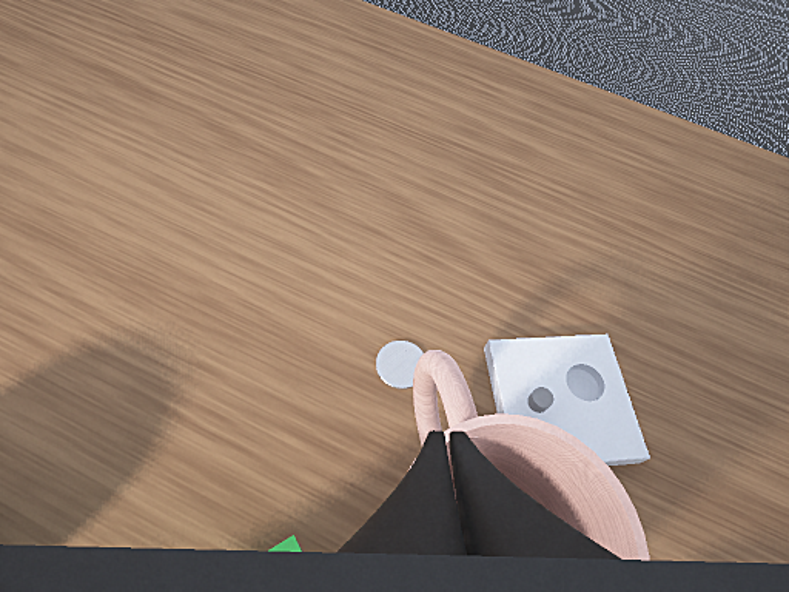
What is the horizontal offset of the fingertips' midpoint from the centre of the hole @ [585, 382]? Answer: 4.4 in
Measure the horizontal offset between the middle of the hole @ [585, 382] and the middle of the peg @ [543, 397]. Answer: 1.1 in
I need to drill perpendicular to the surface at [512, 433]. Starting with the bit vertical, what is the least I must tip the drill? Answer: 90°
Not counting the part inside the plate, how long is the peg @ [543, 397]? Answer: 0.3 in
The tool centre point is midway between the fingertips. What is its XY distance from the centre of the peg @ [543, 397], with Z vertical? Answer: 3.3 in
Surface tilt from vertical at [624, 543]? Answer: 0°
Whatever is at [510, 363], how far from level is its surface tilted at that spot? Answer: 0°
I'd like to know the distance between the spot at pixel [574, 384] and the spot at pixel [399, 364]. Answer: 3.4 in
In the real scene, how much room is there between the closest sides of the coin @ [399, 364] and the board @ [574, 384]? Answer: 1.2 in
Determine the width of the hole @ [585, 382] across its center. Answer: 0.7 in
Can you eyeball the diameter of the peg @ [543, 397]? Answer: 0.4 in
